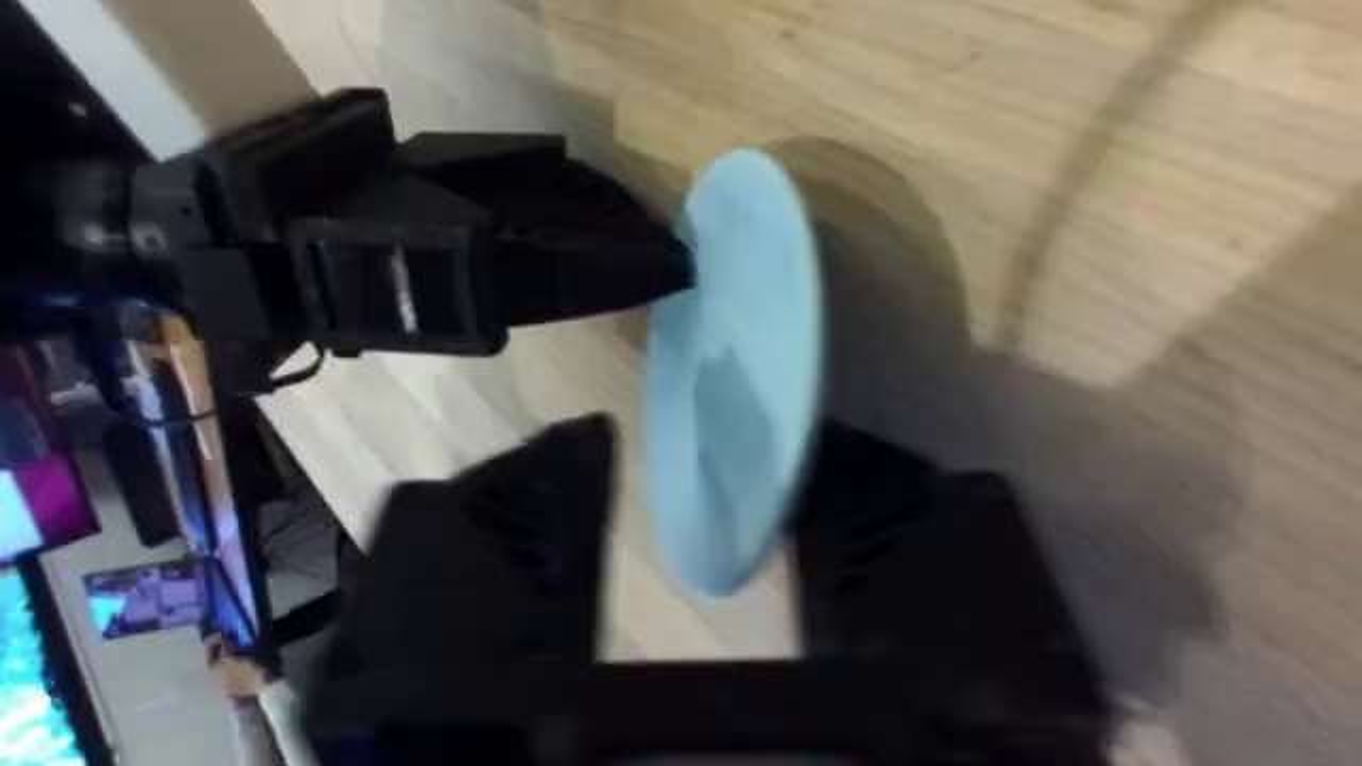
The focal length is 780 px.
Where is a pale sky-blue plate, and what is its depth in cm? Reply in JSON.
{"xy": [735, 330], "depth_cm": 20.2}
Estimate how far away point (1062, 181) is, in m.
0.156
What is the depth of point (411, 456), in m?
0.476
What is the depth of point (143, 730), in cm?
210.1
